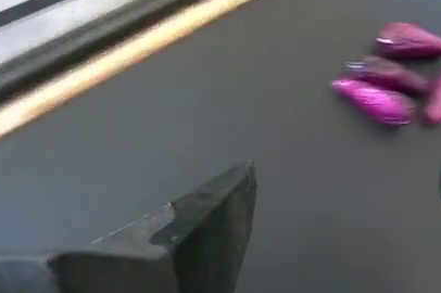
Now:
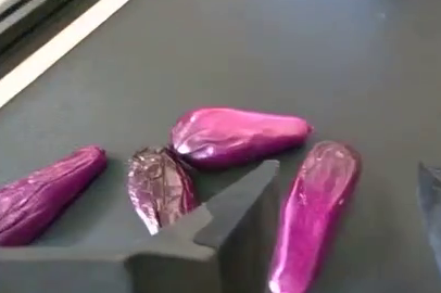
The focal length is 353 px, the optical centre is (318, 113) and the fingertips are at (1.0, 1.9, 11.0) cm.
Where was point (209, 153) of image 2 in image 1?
[405, 46]
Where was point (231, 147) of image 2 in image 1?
[418, 45]
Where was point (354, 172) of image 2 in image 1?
out of view
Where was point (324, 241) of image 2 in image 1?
out of view
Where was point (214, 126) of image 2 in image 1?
[409, 32]
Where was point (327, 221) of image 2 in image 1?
out of view
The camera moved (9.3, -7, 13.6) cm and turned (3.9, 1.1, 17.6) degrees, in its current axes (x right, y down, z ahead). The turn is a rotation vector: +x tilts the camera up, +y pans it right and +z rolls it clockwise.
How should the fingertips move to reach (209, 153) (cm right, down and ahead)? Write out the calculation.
Match in image 1: (405, 46)
Lens distortion: small
Corrected for the turn = (405, 46) rotated by (-3.9, -1.1, -17.6) degrees = (377, 49)
Disparity in x = 377 - 209 = 168 px
Pixels from centre = 377 - 318 = 59 px
Depth = (focal length * move right - pixels from centre * move ahead) / disparity = (353 * 9.3 - 59 * 13.6) / 168 = (3282.9 - 802.4) / 168 = 2480.5 / 168 = 14.8 cm
Right of the camera = (x - centre x) * depth / focal length = (209 - 318) * 14.8 / 353 = -4.6 cm
Down from the camera = (y - centre y) * depth / focal length = (153 - 113) * 14.8 / 353 = 1.7 cm
Offset = (right, down, depth) - fingertips = (-4.6, 1.7, 14.8) - (1.0, 1.9, 11.0) = (-5.6, -0.2, 3.8) cm
Between the fingers? no
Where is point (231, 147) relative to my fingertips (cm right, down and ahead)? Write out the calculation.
Match in image 1: (418, 45)
Lens distortion: small
Corrected for the turn = (418, 45) rotated by (-3.9, -1.1, -17.6) degrees = (388, 44)
Disparity in x = 388 - 231 = 157 px
Pixels from centre = 388 - 318 = 70 px
Depth = (focal length * move right - pixels from centre * move ahead) / disparity = (353 * 9.3 - 70 * 13.6) / 157 = (3282.9 - 952) / 157 = 2330.9 / 157 = 14.8 cm
Right of the camera = (x - centre x) * depth / focal length = (231 - 318) * 14.8 / 353 = -3.6 cm
Down from the camera = (y - centre y) * depth / focal length = (147 - 113) * 14.8 / 353 = 1.4 cm
Offset = (right, down, depth) - fingertips = (-3.6, 1.4, 14.8) - (1.0, 1.9, 11.0) = (-4.6, -0.5, 3.8) cm
Between the fingers? no
